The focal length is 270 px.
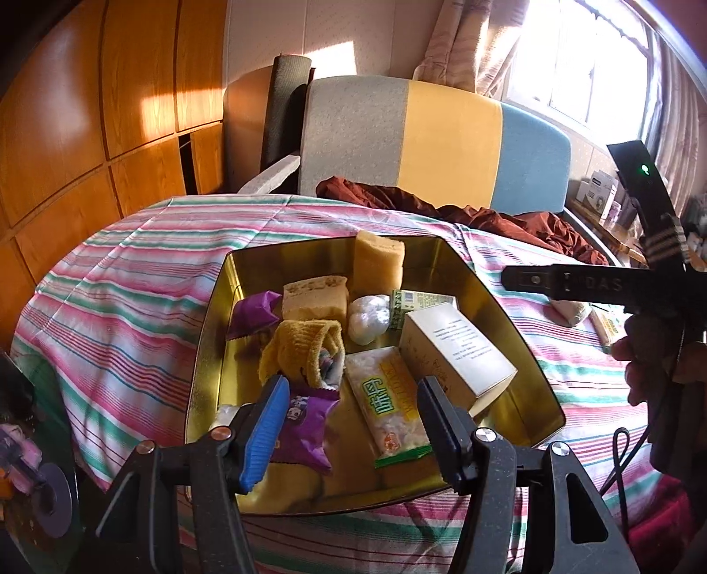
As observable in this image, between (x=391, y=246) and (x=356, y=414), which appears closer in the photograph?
(x=356, y=414)

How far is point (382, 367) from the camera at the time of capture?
0.219 meters

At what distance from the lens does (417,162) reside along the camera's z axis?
34.30 inches

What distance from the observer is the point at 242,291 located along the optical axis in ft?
1.062

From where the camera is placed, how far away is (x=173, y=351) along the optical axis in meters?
0.242

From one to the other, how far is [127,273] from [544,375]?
577 millimetres

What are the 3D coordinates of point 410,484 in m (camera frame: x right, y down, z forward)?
(0.044, 0.132, 0.171)

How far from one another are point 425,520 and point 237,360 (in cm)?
21.8

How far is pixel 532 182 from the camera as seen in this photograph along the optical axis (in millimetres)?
824

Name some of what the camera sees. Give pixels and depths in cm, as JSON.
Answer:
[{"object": "white box", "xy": [455, 349], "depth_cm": 19.6}, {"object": "purple snack packet", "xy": [301, 428], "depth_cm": 16.6}, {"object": "gold tin tray", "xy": [504, 322], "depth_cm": 23.5}, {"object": "yellow sock", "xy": [305, 349], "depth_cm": 18.5}, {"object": "cracker packet", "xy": [389, 411], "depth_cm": 18.7}]

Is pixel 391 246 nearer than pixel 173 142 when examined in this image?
Yes

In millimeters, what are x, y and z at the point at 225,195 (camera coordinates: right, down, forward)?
(-291, -261, 538)

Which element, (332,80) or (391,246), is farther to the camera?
(332,80)

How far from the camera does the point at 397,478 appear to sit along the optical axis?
6.86 inches

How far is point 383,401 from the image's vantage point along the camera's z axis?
19.4 cm

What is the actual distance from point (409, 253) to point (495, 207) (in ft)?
2.678

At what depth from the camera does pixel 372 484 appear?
17.2cm

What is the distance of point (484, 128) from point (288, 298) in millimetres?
999
